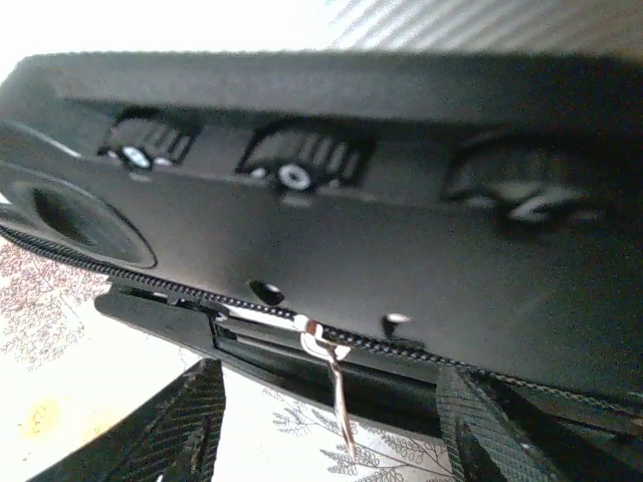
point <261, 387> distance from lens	18.6 cm
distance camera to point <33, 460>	19.4 cm
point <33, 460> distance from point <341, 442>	15.7 cm
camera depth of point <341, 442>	16.6 cm
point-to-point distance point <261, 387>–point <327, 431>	3.8 cm
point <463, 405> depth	7.8 cm
